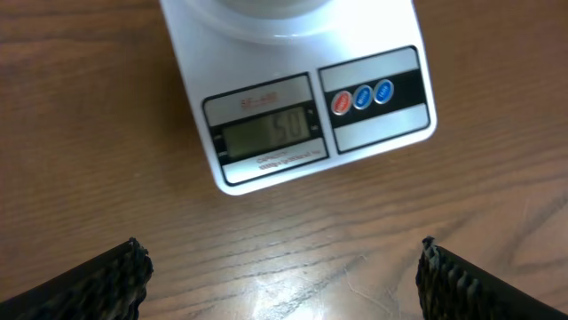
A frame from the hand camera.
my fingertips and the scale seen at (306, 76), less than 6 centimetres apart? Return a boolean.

False

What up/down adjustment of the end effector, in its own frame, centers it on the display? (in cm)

Up: 1.1 centimetres

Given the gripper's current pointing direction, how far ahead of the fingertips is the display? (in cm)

About 9.7 centimetres

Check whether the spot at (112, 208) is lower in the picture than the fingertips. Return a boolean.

False

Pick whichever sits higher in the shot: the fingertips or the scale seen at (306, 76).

The scale seen at (306, 76)

